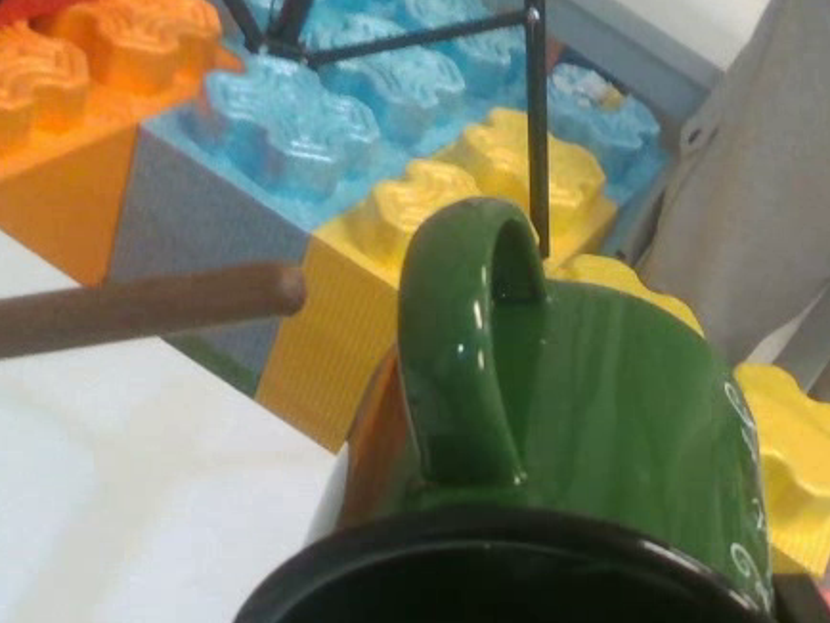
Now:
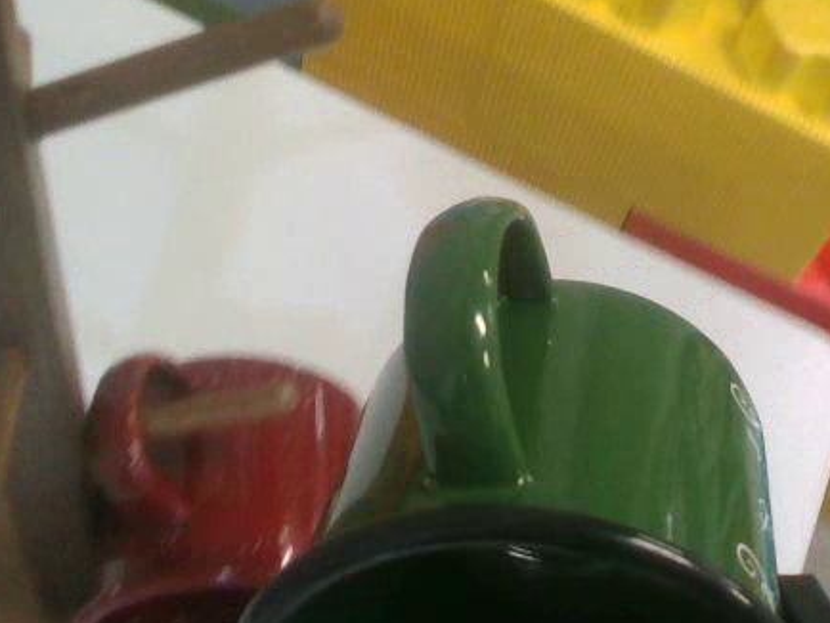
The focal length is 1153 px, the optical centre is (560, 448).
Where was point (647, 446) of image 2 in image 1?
moved
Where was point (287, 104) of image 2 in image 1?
[228, 424]
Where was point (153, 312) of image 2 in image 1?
out of view
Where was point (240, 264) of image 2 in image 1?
[133, 582]
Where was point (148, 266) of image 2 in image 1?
[26, 572]
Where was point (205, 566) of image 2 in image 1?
out of view
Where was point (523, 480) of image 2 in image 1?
moved
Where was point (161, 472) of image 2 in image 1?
out of view
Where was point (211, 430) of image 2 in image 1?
out of view
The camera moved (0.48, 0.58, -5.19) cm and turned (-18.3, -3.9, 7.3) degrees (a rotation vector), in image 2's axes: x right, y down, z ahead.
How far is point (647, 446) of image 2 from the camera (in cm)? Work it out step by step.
Match in image 1: it moved, so can't triangulate
Depth by eye ≈ 15.5 cm
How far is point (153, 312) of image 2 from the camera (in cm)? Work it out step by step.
Match in image 1: out of view, so can't triangulate
Depth by eye ≈ 49.7 cm
